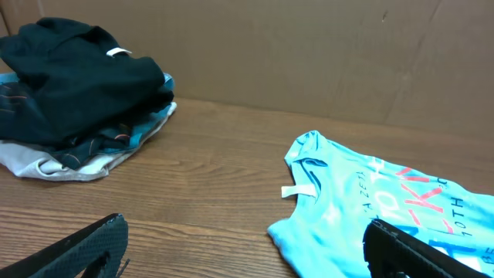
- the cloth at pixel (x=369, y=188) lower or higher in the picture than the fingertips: Higher.
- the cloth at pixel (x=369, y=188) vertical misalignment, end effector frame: Down: 6.7 in.
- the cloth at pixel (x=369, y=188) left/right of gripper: Right.
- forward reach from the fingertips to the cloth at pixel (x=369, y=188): 9.7 in.
